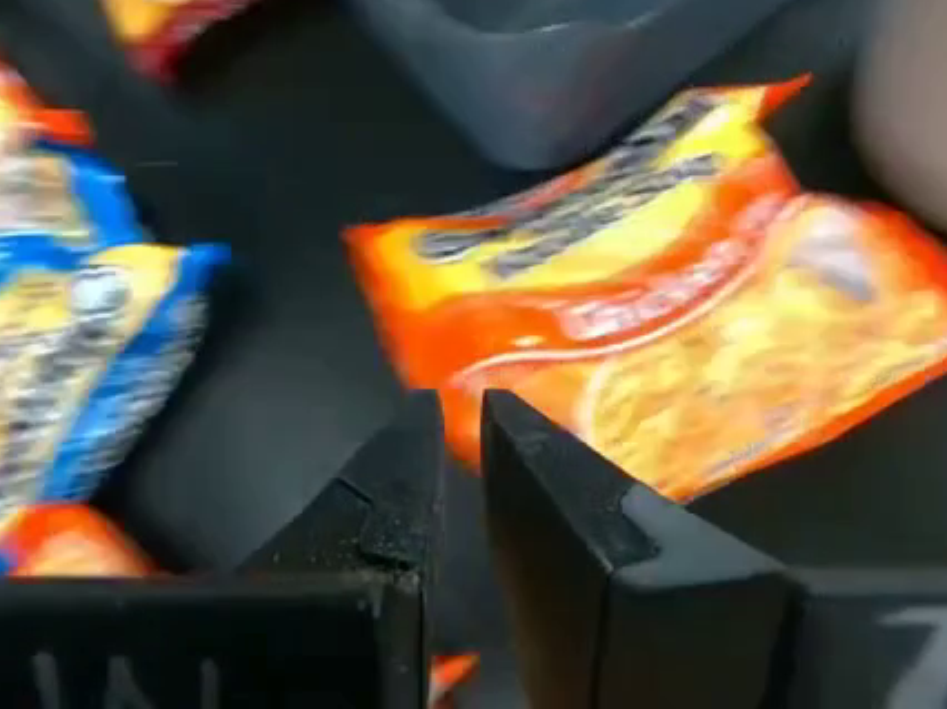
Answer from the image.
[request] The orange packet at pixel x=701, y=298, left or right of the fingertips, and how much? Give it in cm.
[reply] Right by 6.3 centimetres
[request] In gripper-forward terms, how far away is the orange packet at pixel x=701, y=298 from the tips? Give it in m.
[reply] 0.073 metres
